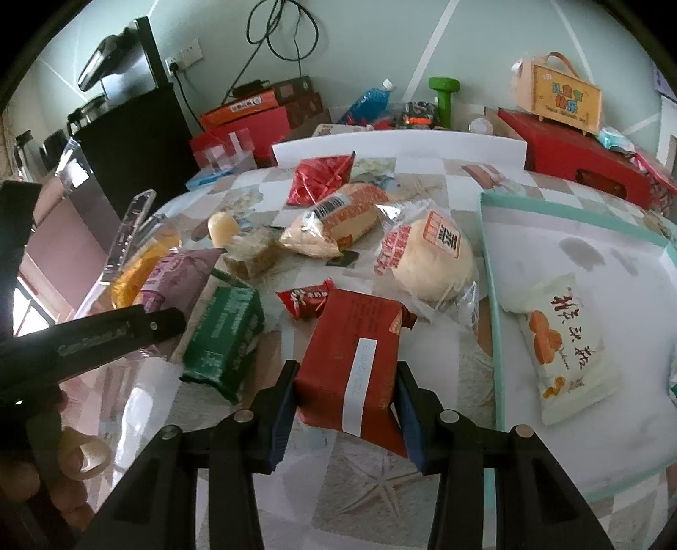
1. As seen in the photo, which lies farther from the camera: the spot at pixel (x=195, y=288) or the spot at pixel (x=135, y=264)?
1. the spot at pixel (x=135, y=264)
2. the spot at pixel (x=195, y=288)
1
2. is the spot at pixel (x=400, y=197) closer than 100 mm to the camera
1. No
2. Yes
1
3. distance from camera to the spot at pixel (x=367, y=478)?
1. 108 mm
2. 158 mm
3. 73 mm
4. 50 mm
1
4. What's the z-distance of the spot at pixel (x=457, y=456) from the camera?
1. 22 mm
2. 35 mm
3. 91 mm
4. 57 mm
4
5. Please compute the straight-line distance between the spot at pixel (x=460, y=252) and the spot at pixel (x=457, y=456).
1. 276 mm
2. 420 mm
3. 181 mm
4. 118 mm
4
6. What's the depth of the spot at pixel (x=460, y=252) in this frame?
1. 143 mm
2. 683 mm
3. 313 mm
4. 66 mm
1
7. What distance is the spot at pixel (x=303, y=200) from the camera at?
1. 557 mm
2. 58 mm
3. 123 mm
4. 262 mm
4
8. Determine the distance from the spot at pixel (x=400, y=197) to the spot at pixel (x=367, y=478).
1. 249 mm
2. 147 mm
1
